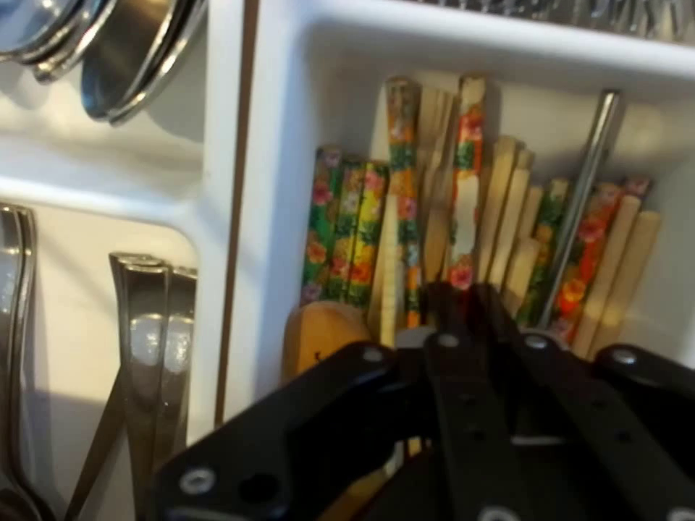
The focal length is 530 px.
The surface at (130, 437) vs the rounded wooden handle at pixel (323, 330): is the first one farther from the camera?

yes

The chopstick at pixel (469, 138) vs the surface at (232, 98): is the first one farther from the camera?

yes

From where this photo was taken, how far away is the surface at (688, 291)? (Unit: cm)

14.0

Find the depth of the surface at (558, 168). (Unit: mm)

162

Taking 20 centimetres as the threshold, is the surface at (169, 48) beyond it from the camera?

no

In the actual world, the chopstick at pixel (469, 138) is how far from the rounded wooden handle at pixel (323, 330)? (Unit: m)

0.073

